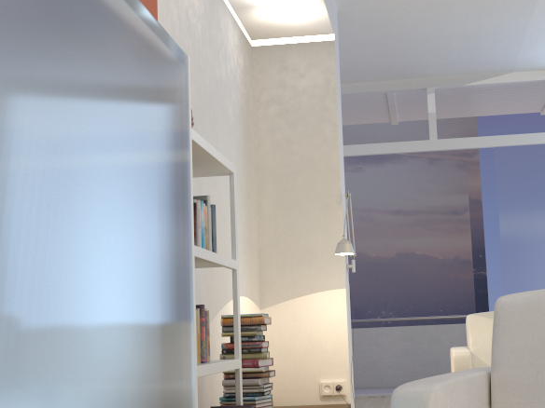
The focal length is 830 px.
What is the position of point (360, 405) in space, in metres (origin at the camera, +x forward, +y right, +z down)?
(8.12, 0.88, 2.01)

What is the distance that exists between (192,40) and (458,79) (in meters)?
4.92

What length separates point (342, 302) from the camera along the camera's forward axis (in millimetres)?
6662

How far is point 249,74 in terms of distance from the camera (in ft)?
22.8

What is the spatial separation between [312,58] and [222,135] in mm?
1551

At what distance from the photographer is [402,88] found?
946cm

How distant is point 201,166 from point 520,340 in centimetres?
170

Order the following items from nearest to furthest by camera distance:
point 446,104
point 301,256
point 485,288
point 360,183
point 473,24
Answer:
point 301,256
point 473,24
point 446,104
point 360,183
point 485,288

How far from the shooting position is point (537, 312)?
110 inches

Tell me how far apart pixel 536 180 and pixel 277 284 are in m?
3.81

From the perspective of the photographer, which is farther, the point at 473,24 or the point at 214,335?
the point at 473,24

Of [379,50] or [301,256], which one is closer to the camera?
[301,256]

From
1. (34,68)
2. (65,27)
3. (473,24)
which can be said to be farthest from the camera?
(473,24)

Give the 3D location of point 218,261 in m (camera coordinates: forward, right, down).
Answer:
(3.60, -0.23, 0.25)

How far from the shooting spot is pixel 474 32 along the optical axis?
798 cm

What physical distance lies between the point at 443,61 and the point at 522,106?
2.05 metres

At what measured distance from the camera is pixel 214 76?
5711mm

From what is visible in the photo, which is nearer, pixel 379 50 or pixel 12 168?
pixel 12 168

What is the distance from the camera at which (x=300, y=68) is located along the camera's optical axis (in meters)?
7.02

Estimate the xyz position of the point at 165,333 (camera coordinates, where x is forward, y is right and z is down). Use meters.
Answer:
(2.09, -0.27, 0.33)

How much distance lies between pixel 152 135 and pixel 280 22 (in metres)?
4.85

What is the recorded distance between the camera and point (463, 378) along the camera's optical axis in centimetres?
258

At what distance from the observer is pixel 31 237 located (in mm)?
1420
